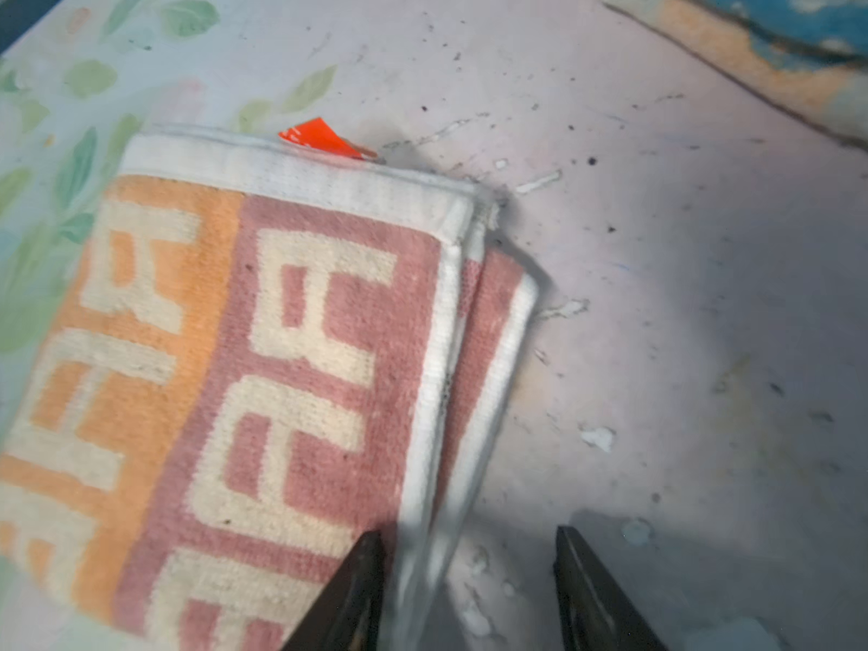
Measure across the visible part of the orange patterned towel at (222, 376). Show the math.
Physical size ≈ 13.5 cm
Edges: (59, 312), (479, 479)
Apparent size = √((479 − 59)² + (479 − 312)²) = 452 px
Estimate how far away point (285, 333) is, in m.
0.098
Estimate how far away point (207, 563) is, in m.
0.095
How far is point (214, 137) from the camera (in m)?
0.105
